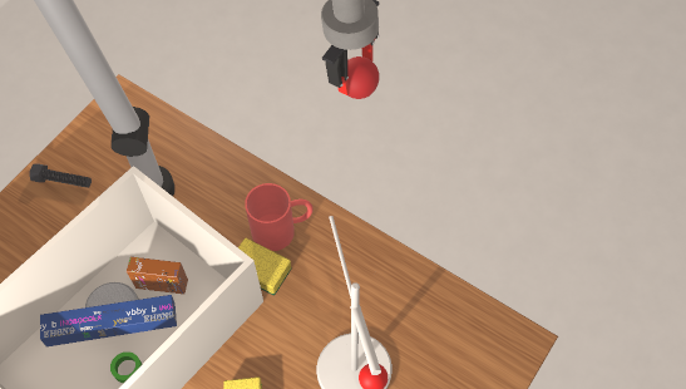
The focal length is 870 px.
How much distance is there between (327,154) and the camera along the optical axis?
8.568 ft

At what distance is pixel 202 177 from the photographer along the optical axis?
5.321 ft

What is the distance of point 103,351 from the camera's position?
146.1 cm

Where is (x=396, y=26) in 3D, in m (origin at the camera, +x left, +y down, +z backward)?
(-0.175, -0.541, -2.843)

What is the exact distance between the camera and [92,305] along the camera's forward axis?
1463 mm

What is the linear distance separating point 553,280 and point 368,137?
27.48 inches

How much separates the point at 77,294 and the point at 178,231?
0.655 ft

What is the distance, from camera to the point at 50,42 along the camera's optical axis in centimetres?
281.3

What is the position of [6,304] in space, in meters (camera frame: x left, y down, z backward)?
(0.507, 0.167, -1.366)

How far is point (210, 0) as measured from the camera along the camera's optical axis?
2.894m

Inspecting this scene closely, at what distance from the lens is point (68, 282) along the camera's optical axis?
147.0 cm

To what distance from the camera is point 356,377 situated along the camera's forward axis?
142.3 cm

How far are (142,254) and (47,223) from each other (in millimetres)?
181

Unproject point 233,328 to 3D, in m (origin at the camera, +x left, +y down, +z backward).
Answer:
(0.180, 0.222, -1.462)

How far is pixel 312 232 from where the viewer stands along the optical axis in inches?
61.65
